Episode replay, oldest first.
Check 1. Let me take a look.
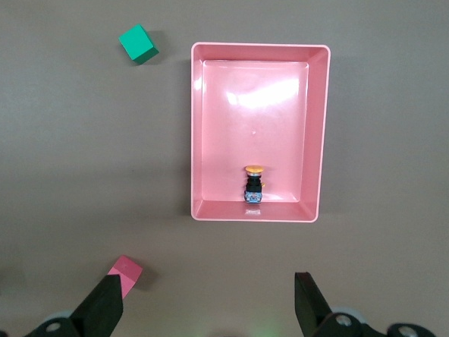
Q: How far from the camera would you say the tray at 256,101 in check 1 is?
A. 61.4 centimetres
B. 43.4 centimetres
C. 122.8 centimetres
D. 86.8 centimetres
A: A
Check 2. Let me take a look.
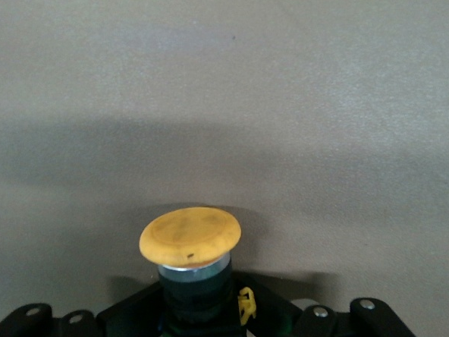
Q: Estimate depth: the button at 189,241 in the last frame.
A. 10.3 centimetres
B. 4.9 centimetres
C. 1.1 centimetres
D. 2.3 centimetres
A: A
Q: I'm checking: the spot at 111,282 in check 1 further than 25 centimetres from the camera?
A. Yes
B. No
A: B
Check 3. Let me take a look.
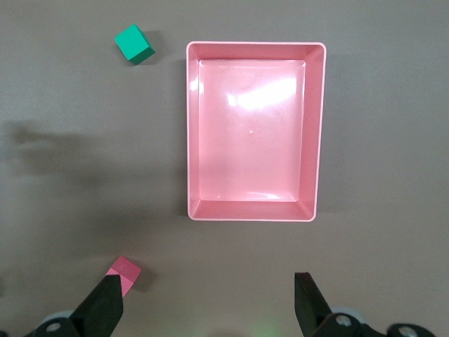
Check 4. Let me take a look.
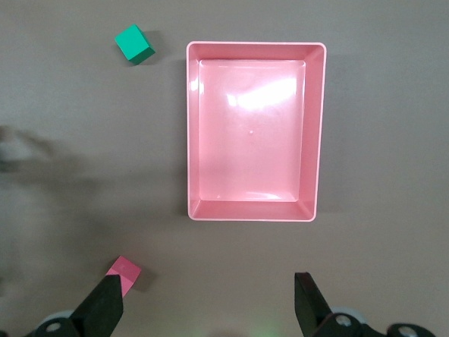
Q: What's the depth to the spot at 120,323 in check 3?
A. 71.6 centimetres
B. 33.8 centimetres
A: A
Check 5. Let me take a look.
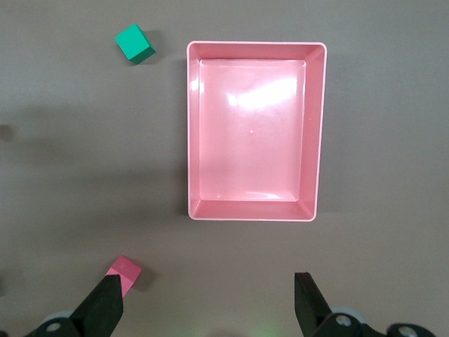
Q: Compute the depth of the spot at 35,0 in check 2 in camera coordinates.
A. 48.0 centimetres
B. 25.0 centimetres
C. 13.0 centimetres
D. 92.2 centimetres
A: C
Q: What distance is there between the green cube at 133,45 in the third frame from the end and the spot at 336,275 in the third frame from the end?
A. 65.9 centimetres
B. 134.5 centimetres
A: A
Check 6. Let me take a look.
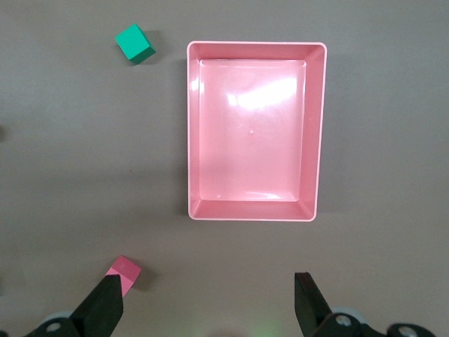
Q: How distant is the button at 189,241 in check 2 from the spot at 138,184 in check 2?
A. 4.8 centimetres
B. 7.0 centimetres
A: A
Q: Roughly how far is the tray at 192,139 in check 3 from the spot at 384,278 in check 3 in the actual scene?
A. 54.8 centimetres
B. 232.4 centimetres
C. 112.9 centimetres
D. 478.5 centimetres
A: A
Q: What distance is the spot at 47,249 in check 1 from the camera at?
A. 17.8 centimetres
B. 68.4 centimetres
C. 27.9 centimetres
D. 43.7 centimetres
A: B
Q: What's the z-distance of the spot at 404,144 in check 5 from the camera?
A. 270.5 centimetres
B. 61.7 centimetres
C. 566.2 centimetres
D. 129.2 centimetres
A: B
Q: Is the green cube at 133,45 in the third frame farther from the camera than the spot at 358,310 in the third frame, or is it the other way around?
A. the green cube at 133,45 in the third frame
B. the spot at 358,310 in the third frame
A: B
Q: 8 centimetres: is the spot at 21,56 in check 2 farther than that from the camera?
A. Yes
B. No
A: A
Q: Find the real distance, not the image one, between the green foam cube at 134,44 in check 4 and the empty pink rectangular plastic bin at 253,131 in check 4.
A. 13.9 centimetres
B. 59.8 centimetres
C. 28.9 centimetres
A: C
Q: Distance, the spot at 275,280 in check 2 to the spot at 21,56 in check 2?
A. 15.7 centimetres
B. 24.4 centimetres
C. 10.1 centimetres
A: A
